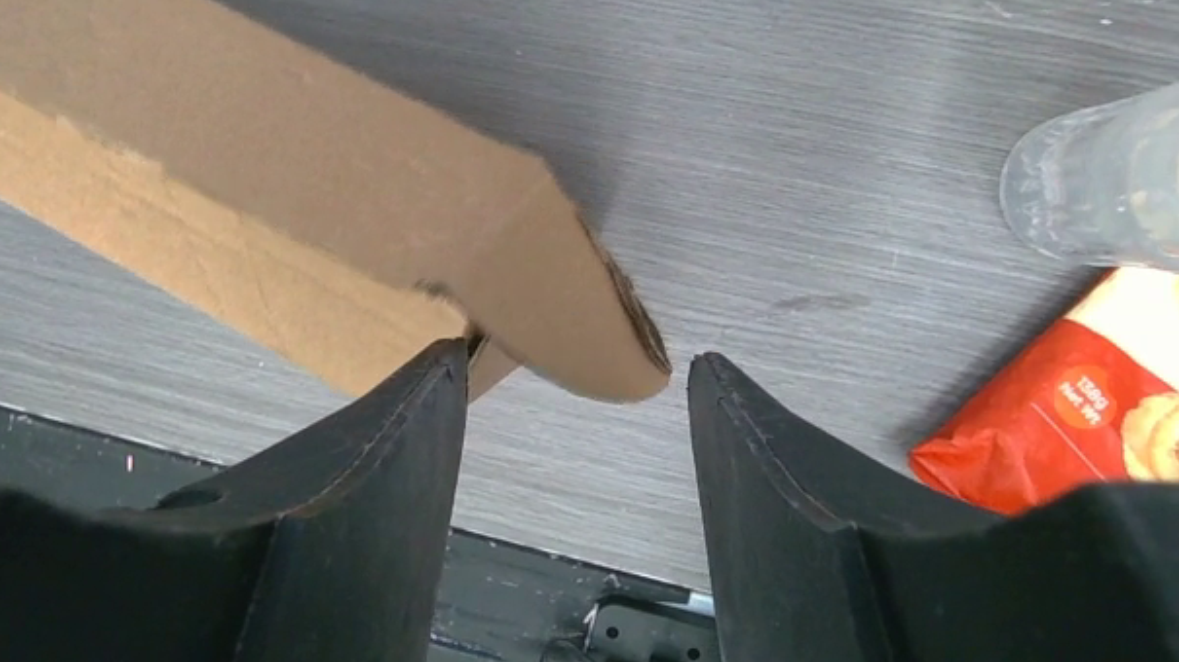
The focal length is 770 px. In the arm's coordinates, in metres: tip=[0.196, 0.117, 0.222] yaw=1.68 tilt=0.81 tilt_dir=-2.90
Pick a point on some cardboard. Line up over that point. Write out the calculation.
Cardboard: pixel (108, 78)
Going straight down, the gripper lands at: (646, 279)
Error right in the picture: about -0.113 m
Error up in the picture: about 0.060 m
Picture right, in the arm's axes = (cos(yaw), sin(yaw)) = (cos(1.68), sin(1.68)) = (-0.109, 0.994)
Picture up, in the arm's axes = (-sin(yaw), cos(yaw)) = (-0.994, -0.109)
Move = error right * picture right + error up * picture up = -0.113 * (-0.109, 0.994) + 0.060 * (-0.994, -0.109) = (-0.047, -0.119) m
Target = tip + move = (0.196, 0.117) + (-0.047, -0.119) = (0.149, -0.002) m
Length of the move = sqrt((-0.047)^2 + (-0.119)^2) = 0.128 m
Lined up before the move (within 0.02 m)? 0.128 >= 0.02, so no
